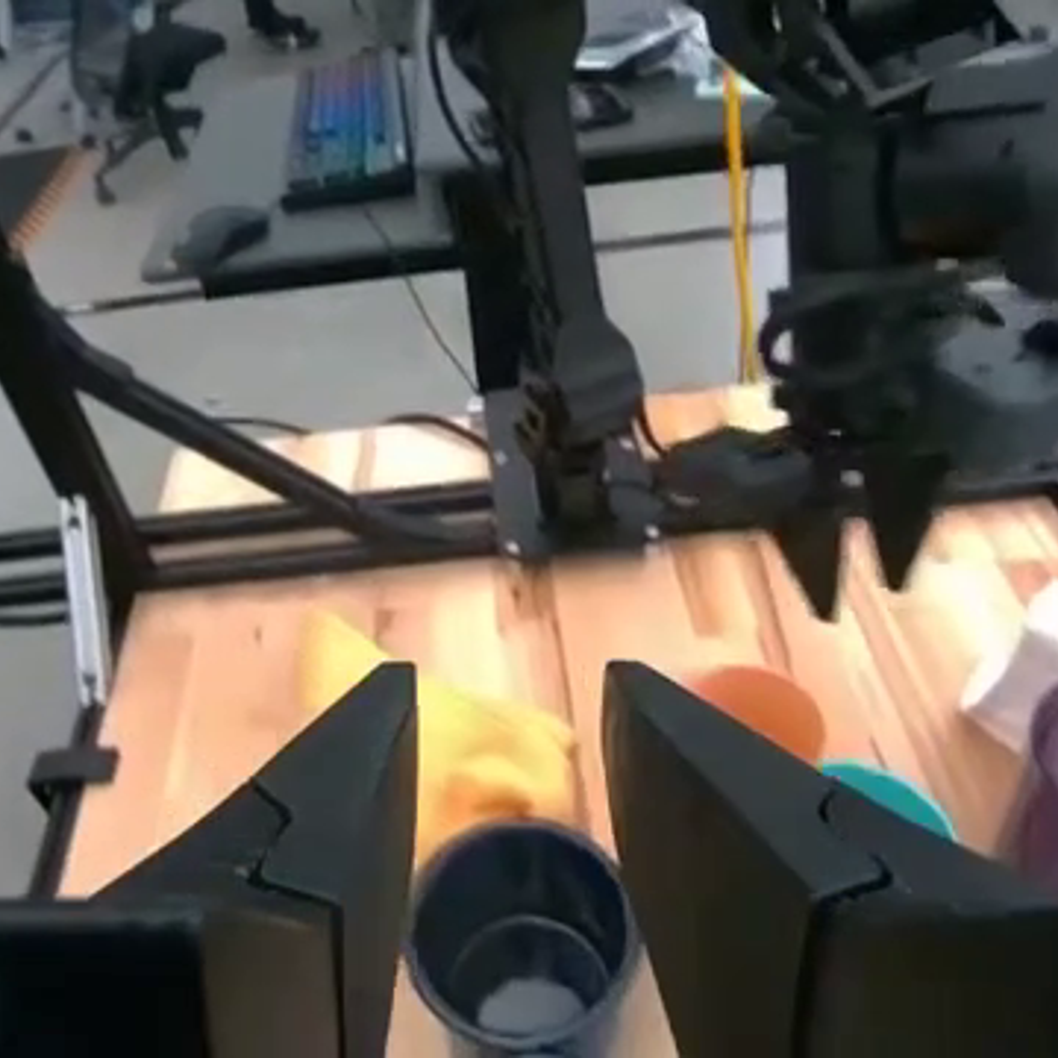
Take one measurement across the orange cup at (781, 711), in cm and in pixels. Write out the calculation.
True size ≈ 6.5 cm
Edges: (715, 669), (824, 738)
Size in pixels = √((824 − 715)² + (738 − 669)²) = 129 px
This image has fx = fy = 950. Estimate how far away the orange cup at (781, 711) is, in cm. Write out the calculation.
Distance = focal length × true size ÷ size in pixels = 950 × 6.5 ÷ 129 = 47.9 cm
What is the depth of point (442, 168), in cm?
99.0
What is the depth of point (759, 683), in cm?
50.3
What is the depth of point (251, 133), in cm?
126.6
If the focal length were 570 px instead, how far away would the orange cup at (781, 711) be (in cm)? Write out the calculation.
Distance = focal length × true size ÷ size in pixels = 570 × 6.5 ÷ 129 = 28.7 cm
